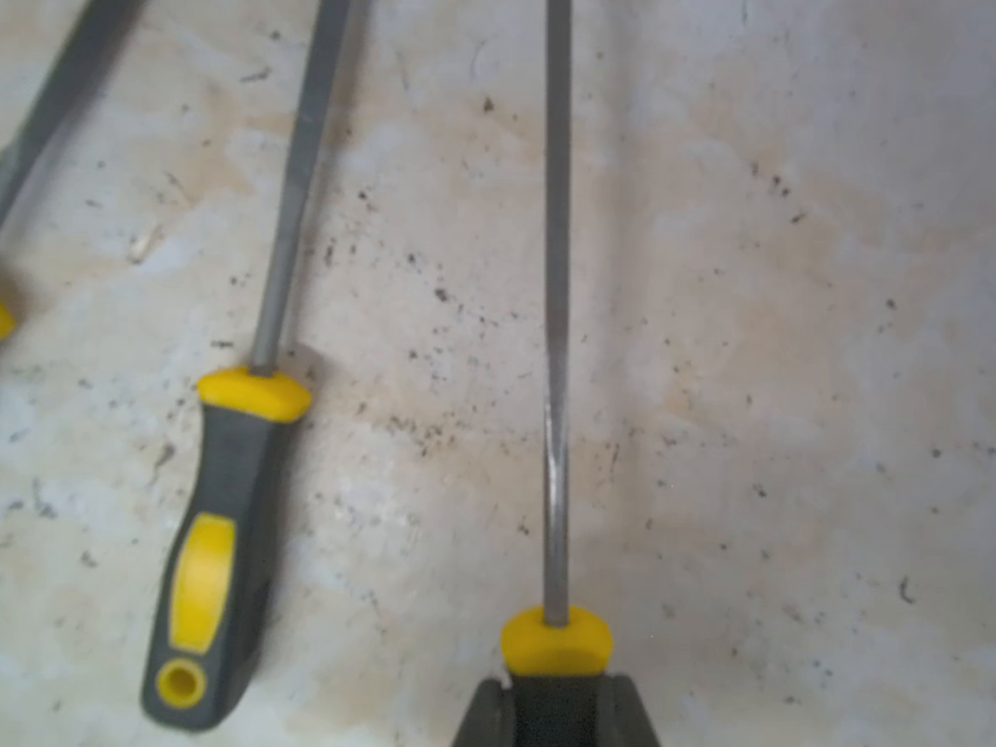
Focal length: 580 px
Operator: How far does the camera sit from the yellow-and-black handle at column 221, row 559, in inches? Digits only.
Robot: 3.7
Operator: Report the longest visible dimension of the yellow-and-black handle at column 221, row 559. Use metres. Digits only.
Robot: 0.057
